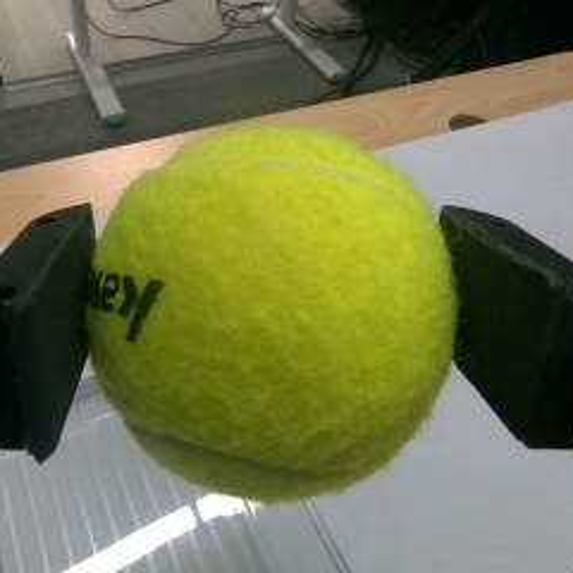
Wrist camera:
the ball at (270, 311)_width ... 6.5 cm.
the ball at (270, 311) z-depth ... 7.9 cm.
